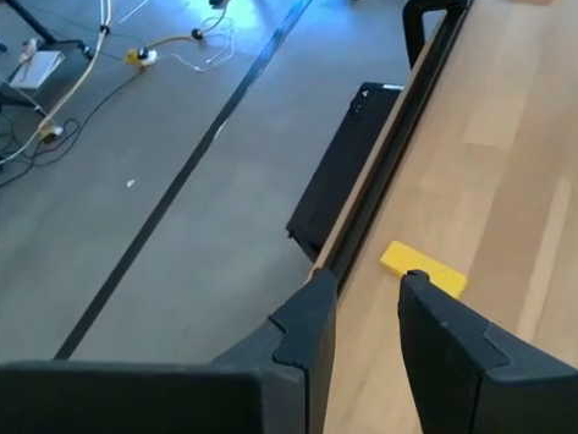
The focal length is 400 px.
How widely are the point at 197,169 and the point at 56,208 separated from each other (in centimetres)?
74.8

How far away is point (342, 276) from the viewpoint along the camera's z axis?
1.174 feet

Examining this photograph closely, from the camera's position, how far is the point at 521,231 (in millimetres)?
323

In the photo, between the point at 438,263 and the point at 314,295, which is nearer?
the point at 314,295

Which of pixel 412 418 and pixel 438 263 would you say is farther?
pixel 438 263

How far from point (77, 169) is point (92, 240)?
0.516 meters

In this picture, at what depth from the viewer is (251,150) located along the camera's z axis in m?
1.693

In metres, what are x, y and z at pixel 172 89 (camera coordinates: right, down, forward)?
(-0.603, -0.668, 2.157)

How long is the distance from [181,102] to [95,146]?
1.642ft

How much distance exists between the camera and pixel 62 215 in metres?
1.934

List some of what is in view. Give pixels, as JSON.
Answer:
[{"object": "loose yellow block", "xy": [423, 264]}]

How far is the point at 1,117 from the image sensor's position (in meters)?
2.684

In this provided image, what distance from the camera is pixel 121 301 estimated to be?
1526 millimetres

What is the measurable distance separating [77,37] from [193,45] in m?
1.108

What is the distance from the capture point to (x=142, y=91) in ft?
7.407

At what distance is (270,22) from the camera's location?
7.136 ft

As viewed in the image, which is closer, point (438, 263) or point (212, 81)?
point (438, 263)

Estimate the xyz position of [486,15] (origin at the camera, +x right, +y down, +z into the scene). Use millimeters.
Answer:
(249, -254, 473)
